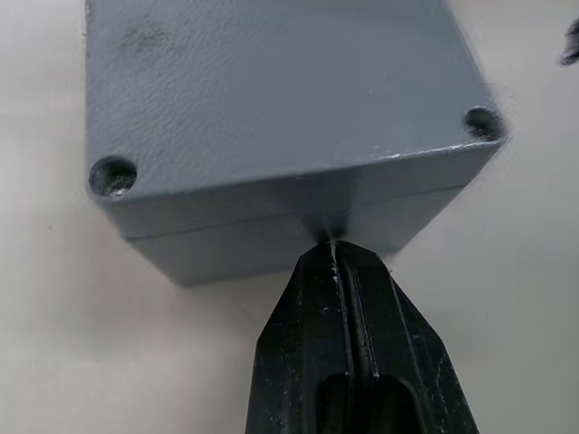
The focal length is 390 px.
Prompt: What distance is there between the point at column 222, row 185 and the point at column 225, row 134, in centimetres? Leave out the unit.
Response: 1.0

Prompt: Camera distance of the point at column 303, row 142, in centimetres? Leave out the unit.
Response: 6.5

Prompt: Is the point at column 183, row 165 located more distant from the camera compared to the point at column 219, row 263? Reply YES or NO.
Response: NO

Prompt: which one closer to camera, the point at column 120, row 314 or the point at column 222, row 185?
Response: point at column 222, row 185

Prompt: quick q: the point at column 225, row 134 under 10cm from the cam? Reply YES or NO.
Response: YES

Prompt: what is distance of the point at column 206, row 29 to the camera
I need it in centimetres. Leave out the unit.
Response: 7.5

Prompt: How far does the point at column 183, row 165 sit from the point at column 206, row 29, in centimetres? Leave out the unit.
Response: 3.1

